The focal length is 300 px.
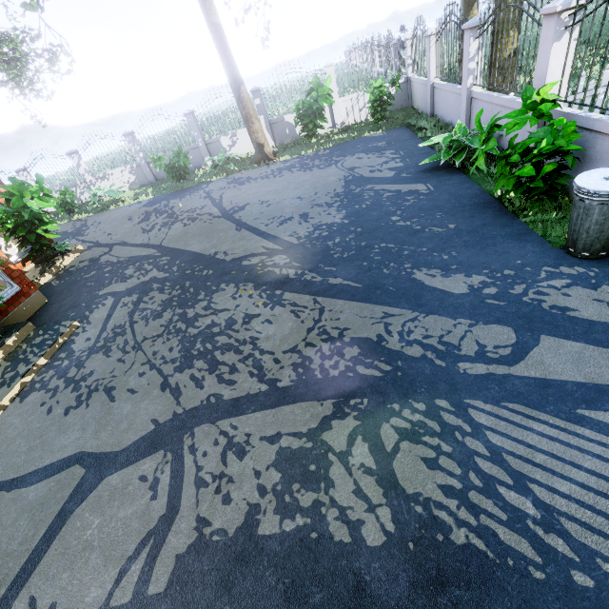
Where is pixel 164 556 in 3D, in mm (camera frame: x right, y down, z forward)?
(-1207, 2165, 2619)

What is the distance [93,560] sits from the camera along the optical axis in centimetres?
274

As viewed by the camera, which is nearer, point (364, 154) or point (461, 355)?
point (461, 355)

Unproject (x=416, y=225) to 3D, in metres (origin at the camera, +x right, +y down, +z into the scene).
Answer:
(2.10, -1.48, 5.73)

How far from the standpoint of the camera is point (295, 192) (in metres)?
9.08

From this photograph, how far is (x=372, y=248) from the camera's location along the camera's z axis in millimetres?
5520

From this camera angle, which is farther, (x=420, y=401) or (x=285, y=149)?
(x=285, y=149)

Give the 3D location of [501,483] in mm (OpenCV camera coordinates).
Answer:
(1541, 1400, 2377)

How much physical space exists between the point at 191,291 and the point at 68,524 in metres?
3.92

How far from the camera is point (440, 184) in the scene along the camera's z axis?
6855mm

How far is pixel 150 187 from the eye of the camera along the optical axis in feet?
51.1

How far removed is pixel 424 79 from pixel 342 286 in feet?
35.2

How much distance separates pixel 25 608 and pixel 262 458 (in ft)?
7.44

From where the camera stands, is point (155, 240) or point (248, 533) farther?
point (155, 240)

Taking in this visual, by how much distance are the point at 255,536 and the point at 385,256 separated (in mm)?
4245

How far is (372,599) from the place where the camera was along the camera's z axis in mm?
2078

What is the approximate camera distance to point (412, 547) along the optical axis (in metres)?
2.23

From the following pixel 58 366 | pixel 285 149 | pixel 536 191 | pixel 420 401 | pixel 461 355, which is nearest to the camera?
pixel 420 401

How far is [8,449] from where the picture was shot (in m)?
4.09

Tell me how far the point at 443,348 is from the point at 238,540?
109 inches

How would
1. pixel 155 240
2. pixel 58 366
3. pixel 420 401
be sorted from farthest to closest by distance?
pixel 155 240
pixel 58 366
pixel 420 401

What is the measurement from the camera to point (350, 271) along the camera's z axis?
515 cm

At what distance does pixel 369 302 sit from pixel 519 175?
3.22 meters
